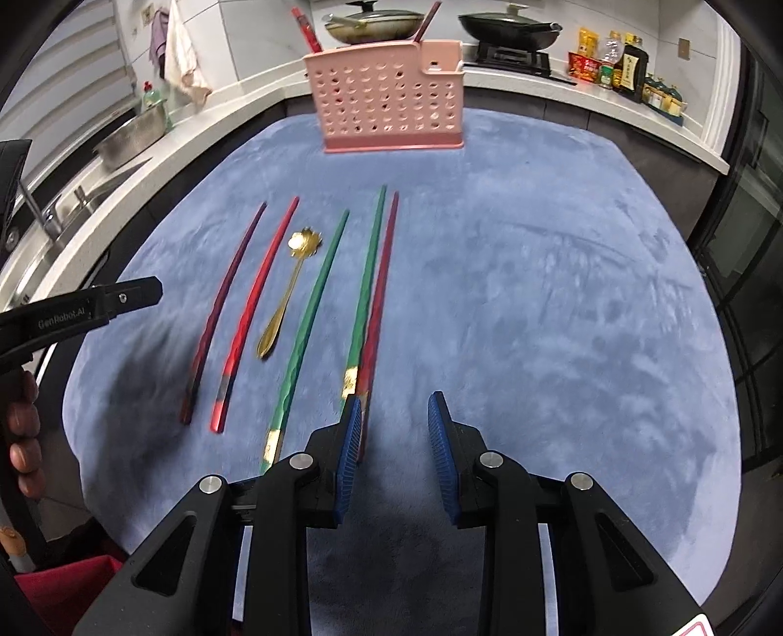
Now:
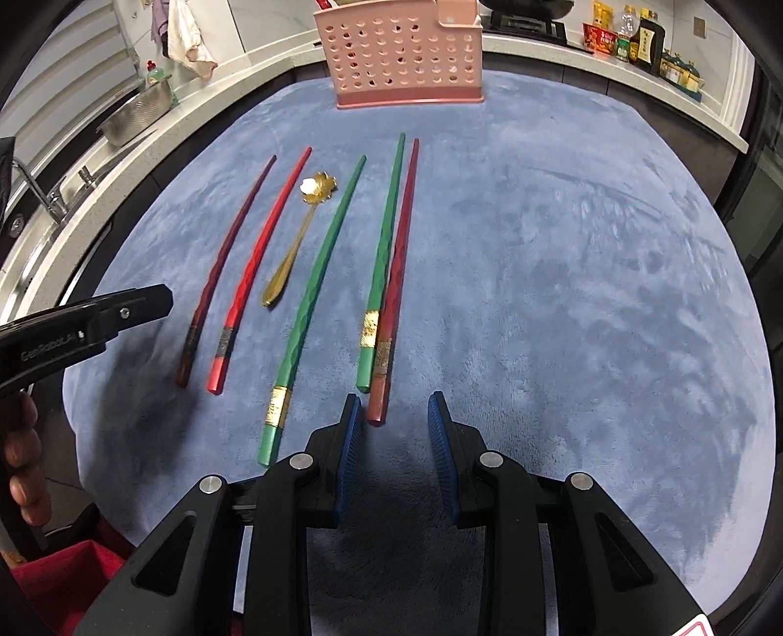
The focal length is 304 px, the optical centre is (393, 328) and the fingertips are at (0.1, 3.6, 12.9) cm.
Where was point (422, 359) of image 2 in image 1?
[393, 409]
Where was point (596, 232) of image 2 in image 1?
[558, 286]
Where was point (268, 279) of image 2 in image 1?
[261, 331]
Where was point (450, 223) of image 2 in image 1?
[423, 283]
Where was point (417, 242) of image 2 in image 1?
[392, 302]
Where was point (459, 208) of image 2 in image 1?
[432, 266]
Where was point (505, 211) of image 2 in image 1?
[473, 269]
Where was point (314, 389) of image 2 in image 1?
[303, 432]
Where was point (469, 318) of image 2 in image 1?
[434, 374]
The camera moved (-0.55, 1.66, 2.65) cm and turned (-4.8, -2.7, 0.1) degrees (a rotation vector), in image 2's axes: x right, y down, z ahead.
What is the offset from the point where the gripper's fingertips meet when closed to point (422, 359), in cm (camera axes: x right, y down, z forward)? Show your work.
In image 1: (393, 409)
Lens distortion: too large to triangulate
Depth by eye: about 14.0 cm
Right of the camera = (x - centre x) * depth / focal length = (422 - 393) * 14.0 / 304 = 1.3 cm
Down from the camera = (y - centre y) * depth / focal length = (359 - 328) * 14.0 / 304 = 1.4 cm
From the fingertips = (right, down, depth) - fingertips = (1.3, 1.4, 14.0) - (0.1, 3.6, 12.9) = (1.2, -2.2, 1.1) cm
Would closing now pinch that exact spot? no
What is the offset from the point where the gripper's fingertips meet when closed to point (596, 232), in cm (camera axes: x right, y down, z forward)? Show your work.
In image 1: (558, 286)
Lens distortion: too large to triangulate
Depth by eye: about 16.4 cm
Right of the camera: about 13.7 cm
Down from the camera: about -6.5 cm
From the fingertips = (right, down, depth) - fingertips = (13.7, -6.5, 16.4) - (0.1, 3.6, 12.9) = (13.6, -10.1, 3.5) cm
Would closing now pinch that exact spot? no
